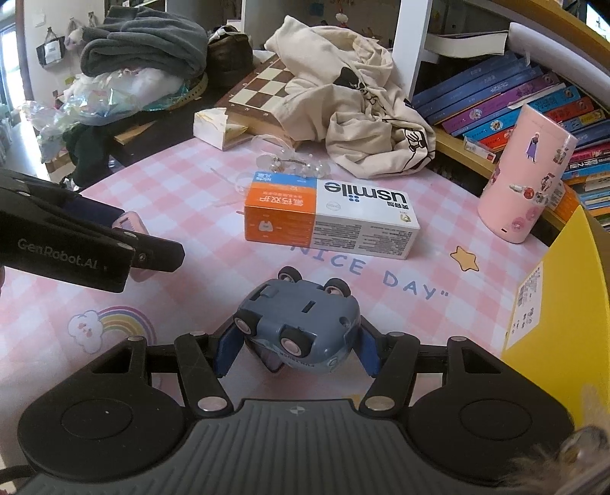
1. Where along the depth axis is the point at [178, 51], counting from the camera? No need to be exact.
approximately 325 mm
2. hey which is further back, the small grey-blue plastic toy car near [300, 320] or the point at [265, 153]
the point at [265, 153]
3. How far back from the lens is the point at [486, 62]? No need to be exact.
approximately 291 mm
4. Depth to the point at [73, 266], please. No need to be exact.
approximately 72 mm
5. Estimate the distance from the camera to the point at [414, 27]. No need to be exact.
approximately 271 mm
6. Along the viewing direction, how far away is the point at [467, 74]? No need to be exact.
approximately 326 mm
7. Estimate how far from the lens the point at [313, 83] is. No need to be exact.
approximately 323 mm
